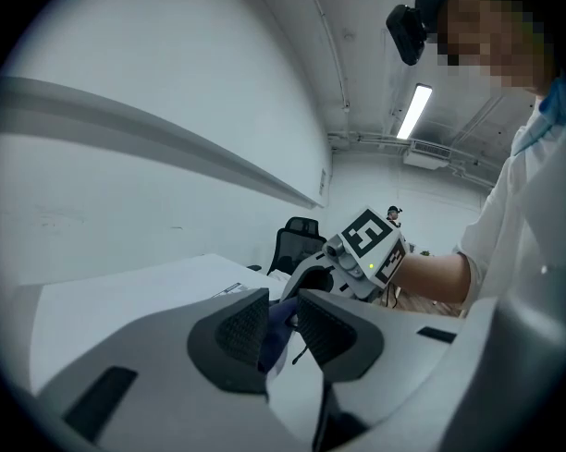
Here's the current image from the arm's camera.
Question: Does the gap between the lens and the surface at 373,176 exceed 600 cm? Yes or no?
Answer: No

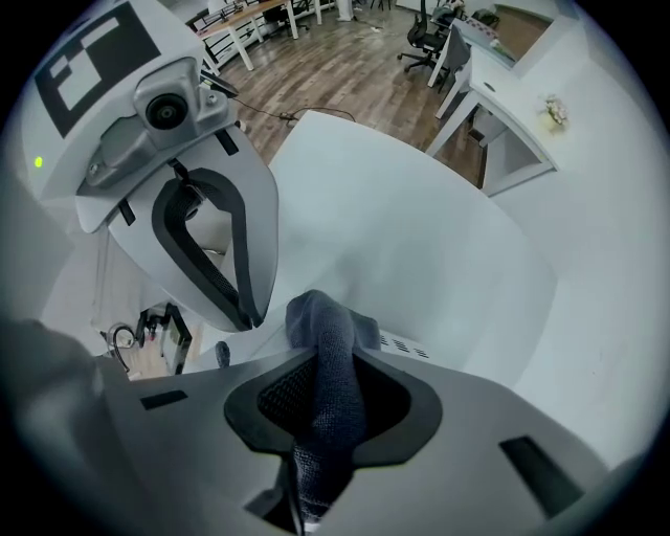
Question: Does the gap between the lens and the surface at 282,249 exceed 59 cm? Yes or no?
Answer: No

